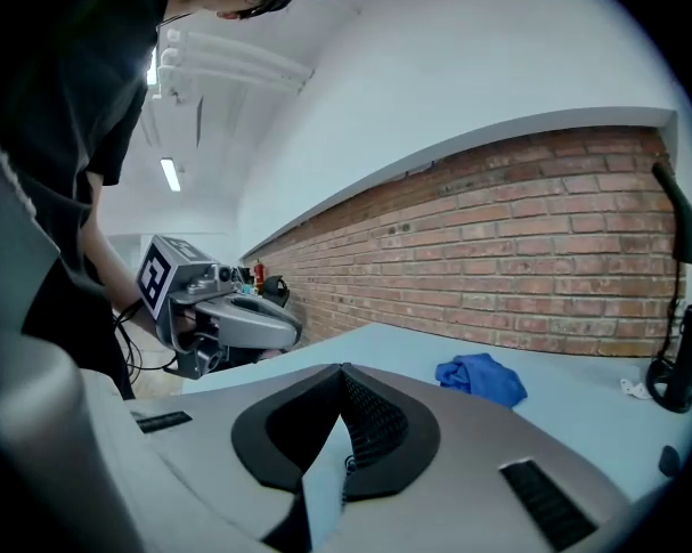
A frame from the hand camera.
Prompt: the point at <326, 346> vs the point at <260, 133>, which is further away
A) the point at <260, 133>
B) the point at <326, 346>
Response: A

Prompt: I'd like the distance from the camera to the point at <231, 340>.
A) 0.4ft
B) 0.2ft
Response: A

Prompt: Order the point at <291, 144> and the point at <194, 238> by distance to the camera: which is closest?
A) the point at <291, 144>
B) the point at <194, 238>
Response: A

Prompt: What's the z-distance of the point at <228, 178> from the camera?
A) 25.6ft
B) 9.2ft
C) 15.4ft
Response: B

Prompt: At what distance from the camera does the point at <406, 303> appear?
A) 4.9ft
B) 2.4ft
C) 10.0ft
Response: B

